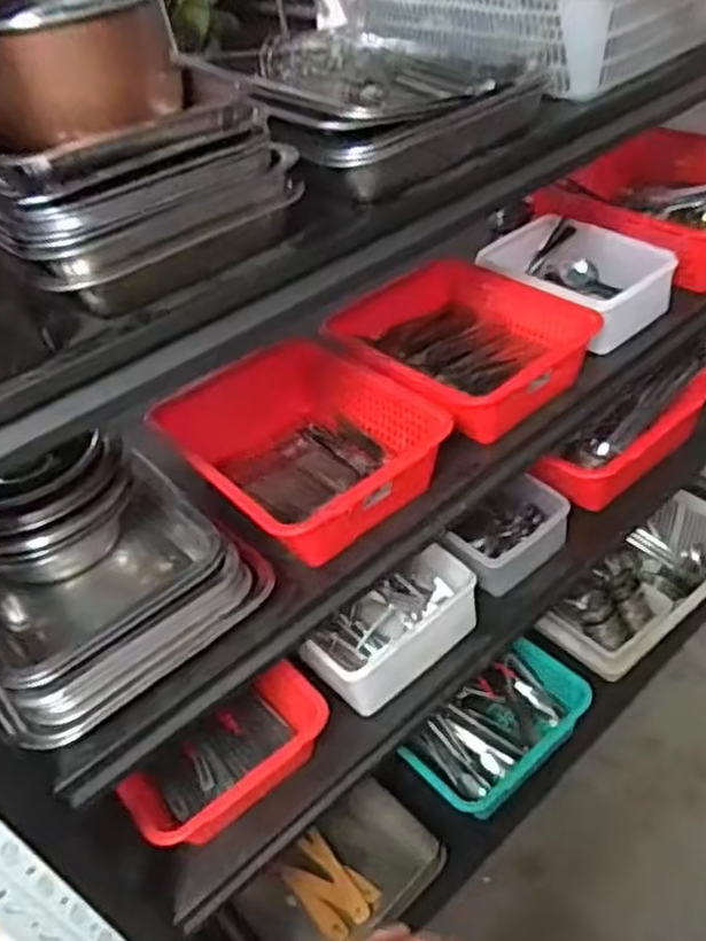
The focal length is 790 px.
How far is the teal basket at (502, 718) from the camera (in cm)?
148.4
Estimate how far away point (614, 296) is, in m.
1.088
